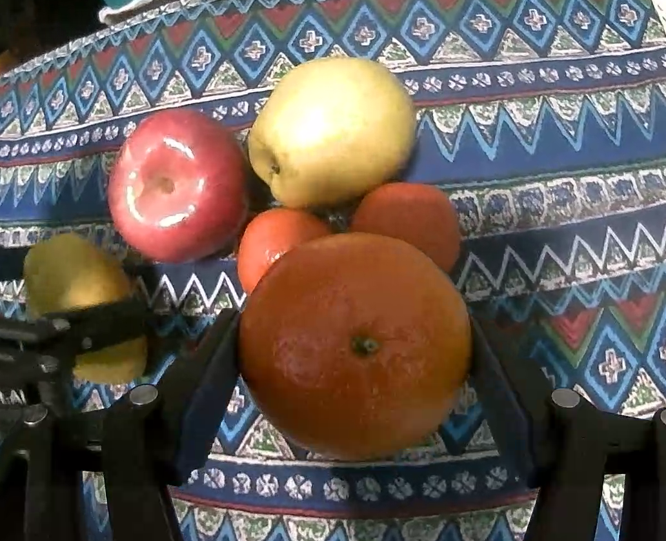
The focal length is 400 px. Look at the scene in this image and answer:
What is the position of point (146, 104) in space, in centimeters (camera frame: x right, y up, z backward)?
(-12.8, 10.8, -23.1)

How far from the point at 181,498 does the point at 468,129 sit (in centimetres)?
24.0

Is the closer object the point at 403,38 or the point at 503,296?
the point at 503,296

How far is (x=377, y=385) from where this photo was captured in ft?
0.287

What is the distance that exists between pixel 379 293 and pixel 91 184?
9.01 inches

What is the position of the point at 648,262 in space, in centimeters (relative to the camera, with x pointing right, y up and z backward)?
(15.0, -0.2, -14.7)

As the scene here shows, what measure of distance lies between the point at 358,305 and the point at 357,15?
201 millimetres

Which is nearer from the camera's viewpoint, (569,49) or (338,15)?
(569,49)

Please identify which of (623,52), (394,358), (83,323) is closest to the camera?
(394,358)

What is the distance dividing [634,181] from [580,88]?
0.208ft

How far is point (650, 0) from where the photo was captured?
0.501ft

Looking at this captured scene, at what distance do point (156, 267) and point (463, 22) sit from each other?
0.231 m

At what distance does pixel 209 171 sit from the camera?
0.517 ft

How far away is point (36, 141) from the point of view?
242 millimetres

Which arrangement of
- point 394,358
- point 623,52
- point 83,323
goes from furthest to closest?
1. point 623,52
2. point 83,323
3. point 394,358

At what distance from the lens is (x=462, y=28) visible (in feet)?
0.644

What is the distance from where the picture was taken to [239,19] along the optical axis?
0.708 ft

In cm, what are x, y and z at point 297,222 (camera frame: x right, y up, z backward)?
(-1.4, 1.9, -16.0)

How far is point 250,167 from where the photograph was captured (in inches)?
6.76

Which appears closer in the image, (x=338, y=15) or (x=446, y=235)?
(x=446, y=235)

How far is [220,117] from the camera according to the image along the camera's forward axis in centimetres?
22.1

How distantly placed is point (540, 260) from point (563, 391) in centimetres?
10.9

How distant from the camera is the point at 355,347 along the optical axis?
0.088 metres
